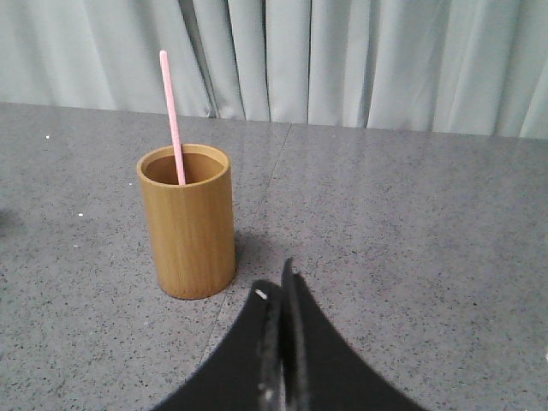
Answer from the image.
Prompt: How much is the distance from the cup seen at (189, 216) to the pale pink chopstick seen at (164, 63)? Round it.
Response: about 0.13 m

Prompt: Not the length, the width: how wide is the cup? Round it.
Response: about 0.08 m

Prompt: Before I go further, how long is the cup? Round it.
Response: about 0.15 m

